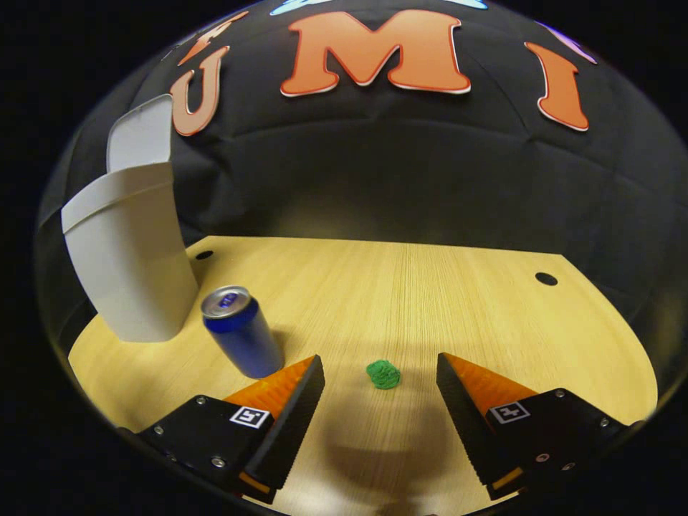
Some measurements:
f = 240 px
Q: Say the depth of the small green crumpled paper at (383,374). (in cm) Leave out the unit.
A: 19.9
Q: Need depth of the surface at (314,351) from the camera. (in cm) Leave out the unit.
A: 26.2
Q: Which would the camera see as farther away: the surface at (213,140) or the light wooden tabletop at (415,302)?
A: surface at (213,140)
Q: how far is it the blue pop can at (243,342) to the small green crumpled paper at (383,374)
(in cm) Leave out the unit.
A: 14.1
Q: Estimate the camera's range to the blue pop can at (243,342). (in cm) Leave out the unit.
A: 19.1
